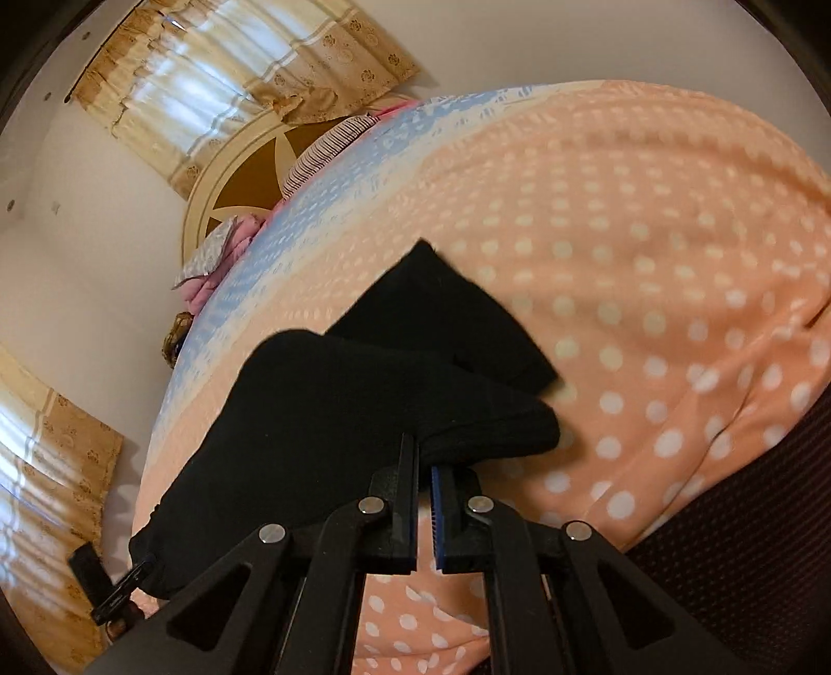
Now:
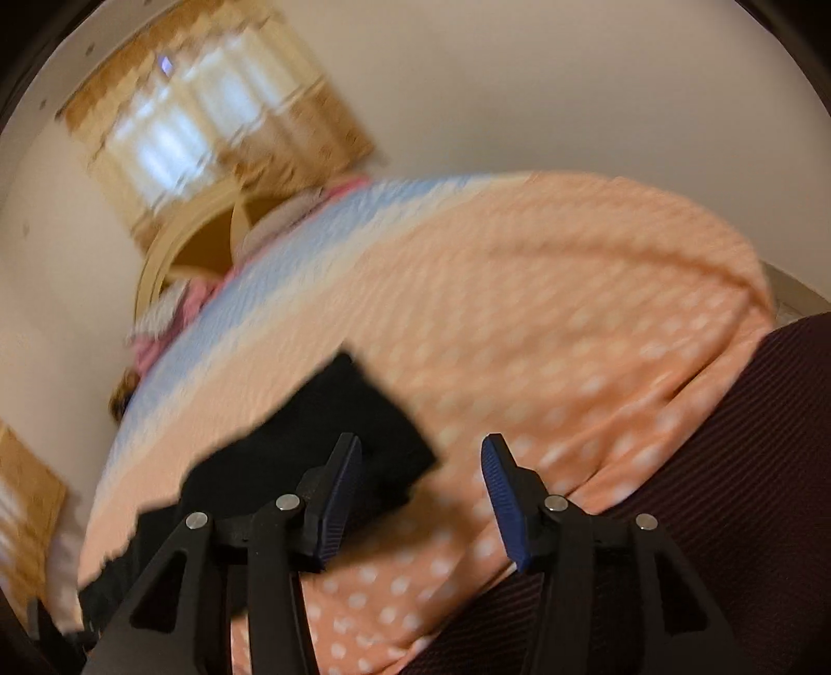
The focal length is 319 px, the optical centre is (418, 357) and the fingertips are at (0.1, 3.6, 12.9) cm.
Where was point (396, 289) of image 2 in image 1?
[475, 184]
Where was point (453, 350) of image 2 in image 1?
[562, 244]
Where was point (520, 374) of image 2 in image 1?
[650, 275]
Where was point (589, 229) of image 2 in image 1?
[694, 129]
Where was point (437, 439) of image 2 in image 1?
[555, 351]
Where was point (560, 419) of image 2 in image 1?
[702, 336]
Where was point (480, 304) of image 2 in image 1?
[585, 196]
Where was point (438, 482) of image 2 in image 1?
[557, 408]
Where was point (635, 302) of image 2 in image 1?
[759, 213]
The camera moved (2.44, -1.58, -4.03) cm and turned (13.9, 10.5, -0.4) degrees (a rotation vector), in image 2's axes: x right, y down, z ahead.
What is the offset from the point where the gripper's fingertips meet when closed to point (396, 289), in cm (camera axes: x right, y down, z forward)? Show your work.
In image 1: (475, 184)
Lens distortion: too large to triangulate
Depth: about 31.0 cm
Right of the camera = (x - centre x) * depth / focal length = (396 - 418) * 31.0 / 319 = -2.1 cm
Down from the camera = (y - centre y) * depth / focal length = (289 - 357) * 31.0 / 319 = -6.6 cm
From the fingertips = (right, down, depth) - fingertips = (-2.1, -6.6, 31.0) - (0.1, 3.6, 12.9) = (-2.2, -10.2, 18.1) cm
Would the fingertips close on that exact spot? no
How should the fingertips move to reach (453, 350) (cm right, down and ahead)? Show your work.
In image 1: (562, 244)
Lens distortion: too large to triangulate
Depth: about 21.2 cm
Right of the camera = (x - centre x) * depth / focal length = (453 - 418) * 21.2 / 319 = 2.3 cm
Down from the camera = (y - centre y) * depth / focal length = (350 - 357) * 21.2 / 319 = -0.5 cm
From the fingertips = (right, down, depth) - fingertips = (2.3, -0.5, 21.2) - (0.1, 3.6, 12.9) = (2.2, -4.1, 8.3) cm
Would the fingertips close on that exact spot? no
